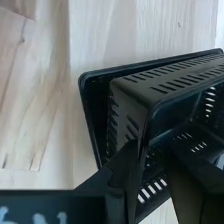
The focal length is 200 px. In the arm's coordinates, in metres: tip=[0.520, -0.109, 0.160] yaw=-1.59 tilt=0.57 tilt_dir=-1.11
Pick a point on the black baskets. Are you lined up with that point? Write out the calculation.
Black baskets: pixel (178, 93)
Spot straight below the gripper: (111, 131)
Gap right in the image: about 0.016 m
Gap up in the image: about 0.029 m
Image right, in the arm's axes = (cos(yaw), sin(yaw)) = (cos(-1.59), sin(-1.59)) = (-0.019, -1.000)
Image up, in the arm's axes = (-sin(yaw), cos(yaw)) = (1.000, -0.019)
Move = gap right * image right + gap up * image up = 0.016 * (-0.019, -1.000) + 0.029 * (1.000, -0.019) = (0.029, -0.017) m
New position = tip + move = (0.520, -0.109) + (0.029, -0.017) = (0.549, -0.126) m
Length of the move = sqrt(0.029^2 + (-0.017)^2) = 0.034 m
Lined up (within 0.02 m)? 0.034 >= 0.02, so no
